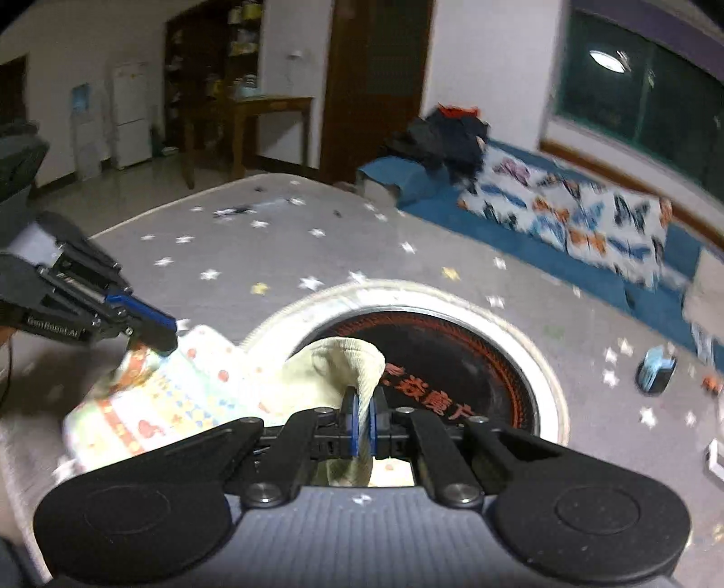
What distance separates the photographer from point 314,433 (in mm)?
93

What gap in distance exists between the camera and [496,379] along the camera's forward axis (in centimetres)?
31.0

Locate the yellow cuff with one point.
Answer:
[335, 367]

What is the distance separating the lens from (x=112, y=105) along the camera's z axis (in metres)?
2.690

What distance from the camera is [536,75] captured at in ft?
4.594

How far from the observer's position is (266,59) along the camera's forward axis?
2.371m

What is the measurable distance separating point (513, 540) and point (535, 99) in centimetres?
218.6

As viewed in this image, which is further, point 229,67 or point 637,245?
point 229,67

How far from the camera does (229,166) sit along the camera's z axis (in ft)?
10.081

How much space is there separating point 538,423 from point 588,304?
277 millimetres

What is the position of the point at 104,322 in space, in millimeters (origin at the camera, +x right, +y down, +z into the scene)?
(-154, 5, 158)

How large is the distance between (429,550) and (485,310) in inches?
14.97

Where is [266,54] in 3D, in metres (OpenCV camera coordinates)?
(-0.879, -2.391, 2.344)

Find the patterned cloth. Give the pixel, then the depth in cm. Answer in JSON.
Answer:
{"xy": [154, 398], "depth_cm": 22.1}

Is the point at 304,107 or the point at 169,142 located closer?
the point at 304,107

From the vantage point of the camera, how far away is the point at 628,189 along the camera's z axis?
1.539m

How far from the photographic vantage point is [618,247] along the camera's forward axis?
134.2 cm

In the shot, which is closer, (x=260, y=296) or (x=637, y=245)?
(x=260, y=296)

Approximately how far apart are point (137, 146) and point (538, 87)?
4.437m
